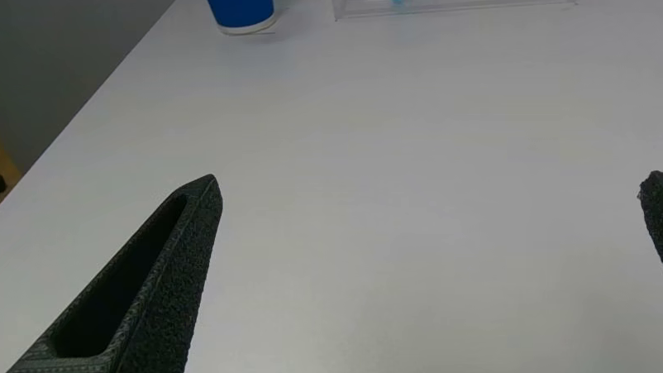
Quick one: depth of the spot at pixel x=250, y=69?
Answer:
Around 48.1 cm
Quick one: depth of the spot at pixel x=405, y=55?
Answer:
Around 45.9 cm
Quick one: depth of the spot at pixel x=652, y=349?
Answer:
Around 21.4 cm
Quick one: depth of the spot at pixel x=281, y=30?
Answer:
Around 54.3 cm
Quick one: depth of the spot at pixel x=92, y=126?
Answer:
Around 44.3 cm
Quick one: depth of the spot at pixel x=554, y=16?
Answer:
Around 48.1 cm
